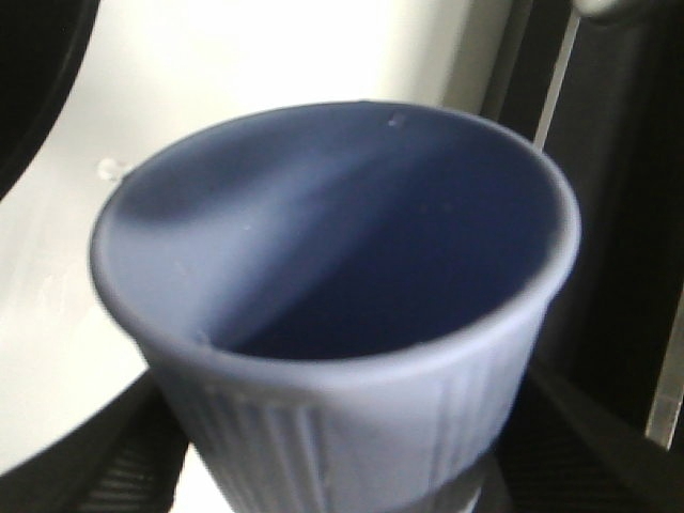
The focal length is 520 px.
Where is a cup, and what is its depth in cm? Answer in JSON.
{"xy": [331, 277], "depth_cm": 15.3}
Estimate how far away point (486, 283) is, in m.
0.116
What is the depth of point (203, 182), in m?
0.122
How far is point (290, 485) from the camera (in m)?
0.083
